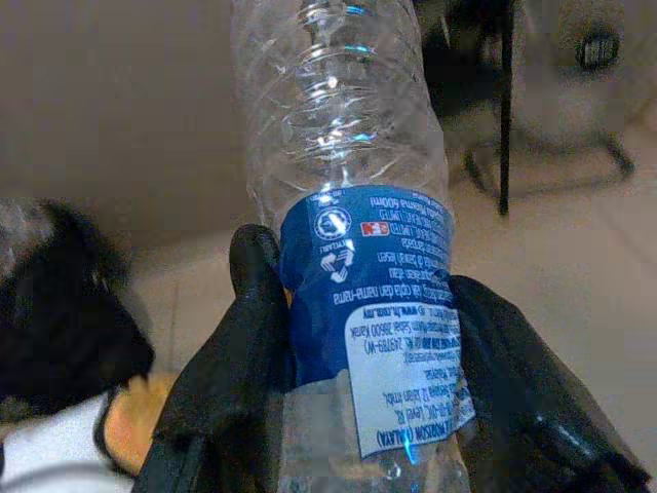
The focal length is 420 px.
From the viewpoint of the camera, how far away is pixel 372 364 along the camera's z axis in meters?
0.07

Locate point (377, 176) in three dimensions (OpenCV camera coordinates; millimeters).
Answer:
(10, -16, 96)

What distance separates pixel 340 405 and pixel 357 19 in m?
0.10

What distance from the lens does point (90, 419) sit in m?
0.26

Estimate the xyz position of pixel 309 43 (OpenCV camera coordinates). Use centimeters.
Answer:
(-0.6, -5.4, 11.2)

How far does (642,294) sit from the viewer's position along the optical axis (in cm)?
87.3

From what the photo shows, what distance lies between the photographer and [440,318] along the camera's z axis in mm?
79

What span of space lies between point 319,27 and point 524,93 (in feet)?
3.14

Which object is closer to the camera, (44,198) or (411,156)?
(411,156)

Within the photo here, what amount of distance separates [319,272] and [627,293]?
3.348ft

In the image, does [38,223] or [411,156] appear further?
[38,223]

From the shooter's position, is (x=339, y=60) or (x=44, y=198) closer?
(x=339, y=60)

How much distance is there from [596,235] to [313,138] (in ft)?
3.50

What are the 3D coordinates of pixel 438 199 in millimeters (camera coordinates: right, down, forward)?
(26, -11, 103)

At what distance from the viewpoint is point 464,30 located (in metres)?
0.92

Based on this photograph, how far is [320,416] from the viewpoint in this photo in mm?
72

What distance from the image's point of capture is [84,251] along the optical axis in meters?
0.84

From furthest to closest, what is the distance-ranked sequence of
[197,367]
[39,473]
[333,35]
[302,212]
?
[39,473], [333,35], [302,212], [197,367]

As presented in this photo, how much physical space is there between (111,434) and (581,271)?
0.96m

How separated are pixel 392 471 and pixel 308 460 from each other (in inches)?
0.58

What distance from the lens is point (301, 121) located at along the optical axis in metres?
0.10

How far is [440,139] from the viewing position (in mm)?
115

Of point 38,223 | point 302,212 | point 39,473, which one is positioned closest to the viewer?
point 302,212
